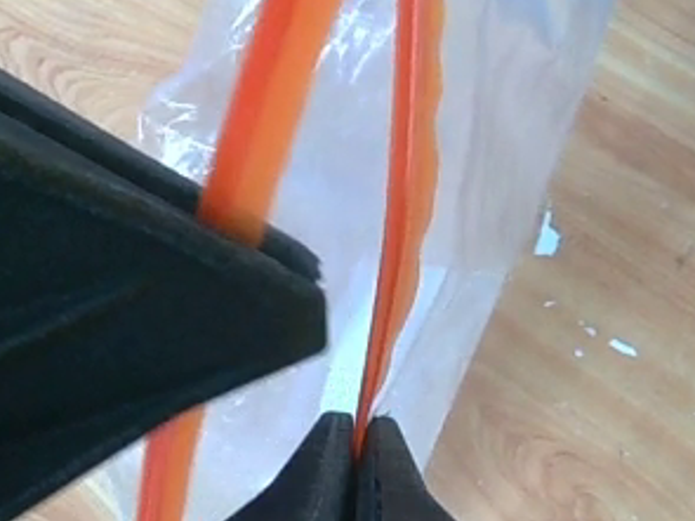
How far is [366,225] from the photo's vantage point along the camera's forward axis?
12.32 inches

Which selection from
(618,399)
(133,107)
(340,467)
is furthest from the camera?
(133,107)

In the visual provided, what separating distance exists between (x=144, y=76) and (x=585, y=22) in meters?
0.174

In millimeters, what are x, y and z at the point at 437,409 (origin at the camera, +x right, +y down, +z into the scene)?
(29, 47, 288)

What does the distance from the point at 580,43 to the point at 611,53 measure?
1.0cm

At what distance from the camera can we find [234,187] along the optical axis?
13.7cm

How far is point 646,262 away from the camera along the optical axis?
10.64 inches

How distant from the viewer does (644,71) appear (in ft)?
0.926

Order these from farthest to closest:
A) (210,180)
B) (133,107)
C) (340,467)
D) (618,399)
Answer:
(133,107) → (618,399) → (210,180) → (340,467)

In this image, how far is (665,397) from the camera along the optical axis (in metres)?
0.260

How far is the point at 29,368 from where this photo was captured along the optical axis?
0.125m

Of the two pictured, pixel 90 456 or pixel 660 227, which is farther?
pixel 660 227

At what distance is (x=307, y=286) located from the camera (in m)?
0.148

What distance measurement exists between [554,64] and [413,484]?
0.697ft

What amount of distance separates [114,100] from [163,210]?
10.37 inches

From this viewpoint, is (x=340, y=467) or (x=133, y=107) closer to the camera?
(x=340, y=467)

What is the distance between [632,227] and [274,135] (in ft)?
0.556

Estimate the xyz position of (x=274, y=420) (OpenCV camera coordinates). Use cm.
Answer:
(-2.5, 5.5, 31.5)

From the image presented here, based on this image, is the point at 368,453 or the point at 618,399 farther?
the point at 618,399

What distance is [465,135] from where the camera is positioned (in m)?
0.301

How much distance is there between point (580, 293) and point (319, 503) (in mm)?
190

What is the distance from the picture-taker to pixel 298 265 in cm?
15.2

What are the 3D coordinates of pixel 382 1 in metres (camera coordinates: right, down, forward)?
(0.013, -0.090, 0.327)
